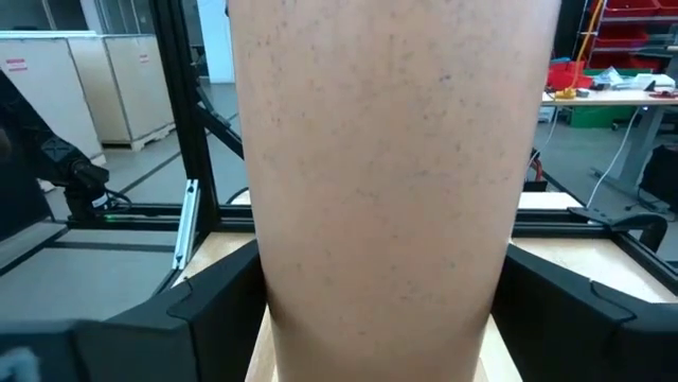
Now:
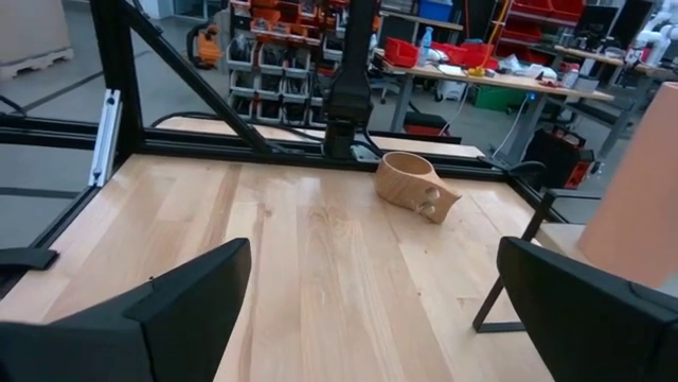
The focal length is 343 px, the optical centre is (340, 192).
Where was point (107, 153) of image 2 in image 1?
[187, 237]
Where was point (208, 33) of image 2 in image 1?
hidden
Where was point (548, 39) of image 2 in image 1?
[658, 40]
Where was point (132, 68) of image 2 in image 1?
[207, 157]
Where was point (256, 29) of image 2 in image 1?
hidden
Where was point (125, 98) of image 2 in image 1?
[202, 184]
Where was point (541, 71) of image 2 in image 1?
[652, 80]
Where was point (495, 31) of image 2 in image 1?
[585, 43]
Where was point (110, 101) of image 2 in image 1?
[190, 190]
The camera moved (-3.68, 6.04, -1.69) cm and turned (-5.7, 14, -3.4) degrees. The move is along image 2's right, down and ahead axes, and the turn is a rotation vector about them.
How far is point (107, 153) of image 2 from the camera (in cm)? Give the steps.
In image 1: (187, 237)
Lens distortion: small
Corrected for the turn = (187, 237) rotated by (5.7, -14, 3.4) degrees = (71, 194)
Parallax in y = 194 - 153 = 41 px
Pixels from centre = 194 - 192 = 2 px
Depth = (focal length * move down - pixels from centre * move ahead) / parallax = (343 * 6.04 - 2 * (-1.69)) / 41 = (2071.72 - (-3.38)) / 41 = 2075.1 / 41 = 50.6 cm
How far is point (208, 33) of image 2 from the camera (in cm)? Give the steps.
In image 1: hidden, so can't triangulate
Depth: about 362.7 cm
